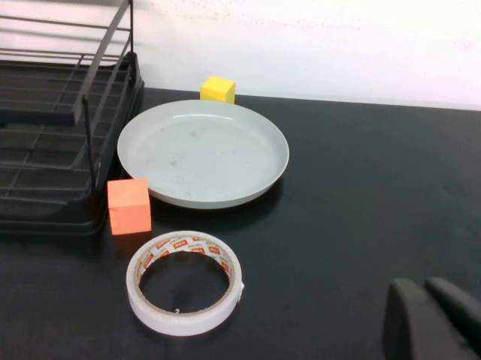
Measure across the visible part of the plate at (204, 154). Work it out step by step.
Physical size ≈ 19.9 cm
Edge pixels: (118, 154), (288, 154)
Apparent size = 288 − 118 = 170 px
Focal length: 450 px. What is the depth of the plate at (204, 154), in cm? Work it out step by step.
Distance from the camera = focal length × physical size / apparent size = 450 × 19.9 / 170 = 52.7 cm
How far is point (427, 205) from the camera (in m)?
0.546
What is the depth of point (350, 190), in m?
0.548
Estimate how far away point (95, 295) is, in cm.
39.0
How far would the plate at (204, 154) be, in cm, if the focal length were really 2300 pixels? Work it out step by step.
Distance from the camera = focal length × physical size / apparent size = 2300 × 19.9 / 170 = 269.2 cm
